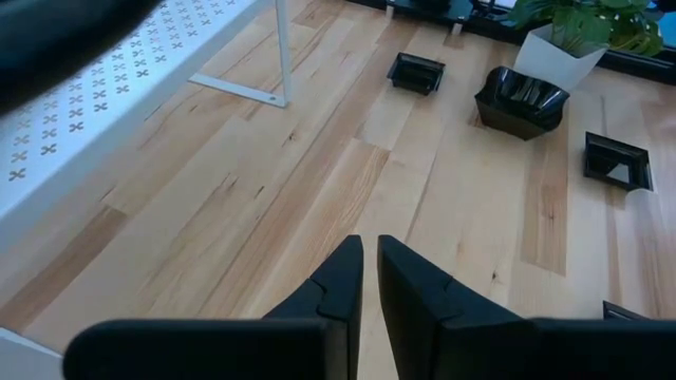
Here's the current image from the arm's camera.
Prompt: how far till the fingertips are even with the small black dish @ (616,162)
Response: roughly 25.3 cm

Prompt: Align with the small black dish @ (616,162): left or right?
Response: right

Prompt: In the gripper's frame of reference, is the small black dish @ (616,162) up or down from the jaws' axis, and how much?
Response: 3.5 cm down

